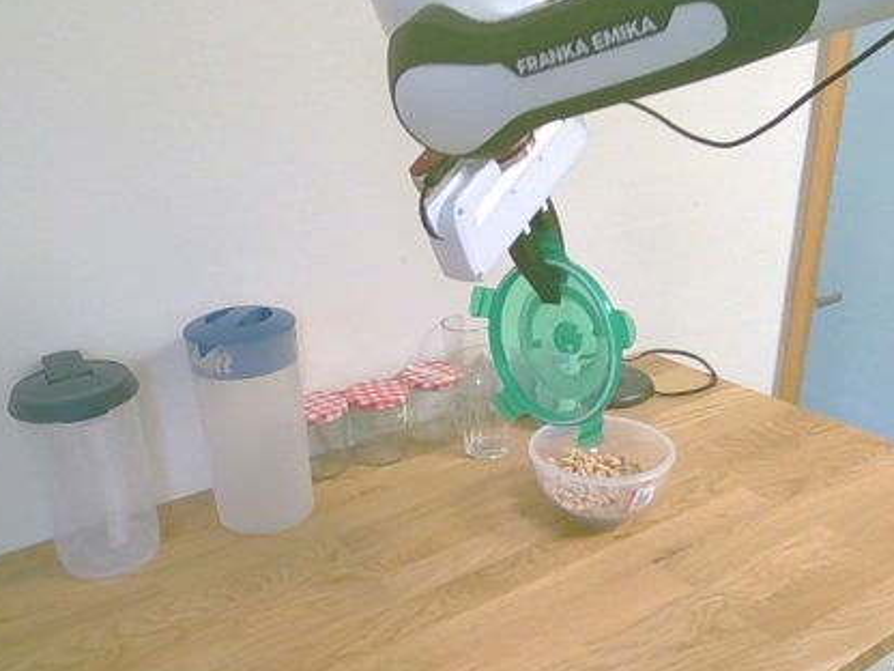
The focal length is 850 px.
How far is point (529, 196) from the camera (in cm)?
71.6
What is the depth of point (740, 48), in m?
0.405
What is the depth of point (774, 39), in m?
0.398
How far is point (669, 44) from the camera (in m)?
0.420
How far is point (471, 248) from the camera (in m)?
0.679
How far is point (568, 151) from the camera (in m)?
0.741
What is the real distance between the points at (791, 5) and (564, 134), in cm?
35.1
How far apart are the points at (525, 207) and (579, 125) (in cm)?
9.8
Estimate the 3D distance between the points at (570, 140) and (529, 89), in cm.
27.7
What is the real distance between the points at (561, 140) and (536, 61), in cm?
28.1
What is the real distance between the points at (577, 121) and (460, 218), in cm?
16.7
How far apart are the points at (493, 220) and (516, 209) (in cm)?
3.1
